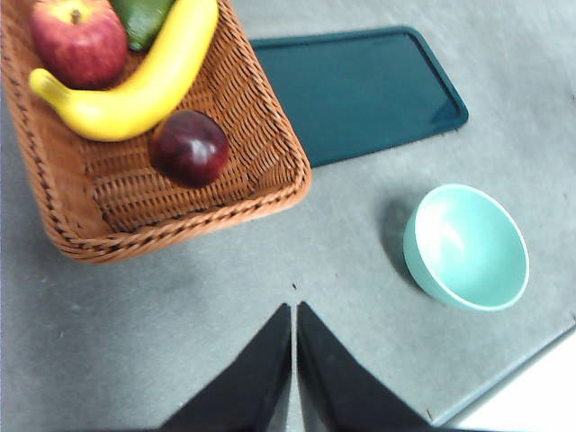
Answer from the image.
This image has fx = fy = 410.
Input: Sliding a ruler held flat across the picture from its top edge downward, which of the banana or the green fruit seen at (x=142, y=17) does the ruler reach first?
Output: The green fruit.
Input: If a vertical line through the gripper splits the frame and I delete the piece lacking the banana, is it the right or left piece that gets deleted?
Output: Right.
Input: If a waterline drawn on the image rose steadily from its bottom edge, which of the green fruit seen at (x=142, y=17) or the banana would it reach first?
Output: The banana.
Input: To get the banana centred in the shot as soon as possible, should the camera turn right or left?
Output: Left.
